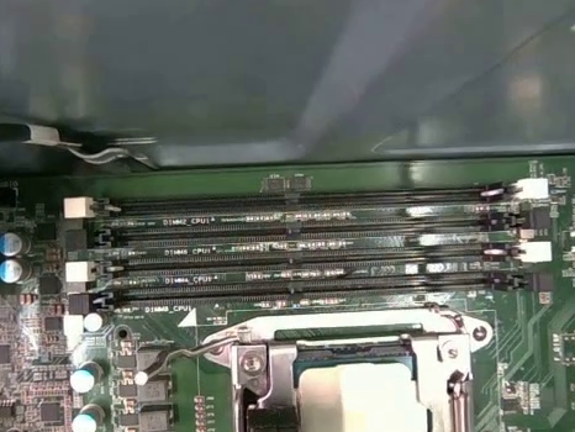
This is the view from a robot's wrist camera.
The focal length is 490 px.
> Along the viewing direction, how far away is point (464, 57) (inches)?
about 3.5 inches
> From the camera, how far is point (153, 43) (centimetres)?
about 7.8 centimetres
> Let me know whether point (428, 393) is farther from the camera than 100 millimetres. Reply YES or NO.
YES
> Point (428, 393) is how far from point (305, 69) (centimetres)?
about 12.4 centimetres
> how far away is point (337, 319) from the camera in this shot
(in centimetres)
about 17.2 centimetres
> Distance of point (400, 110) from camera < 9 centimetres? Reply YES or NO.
NO
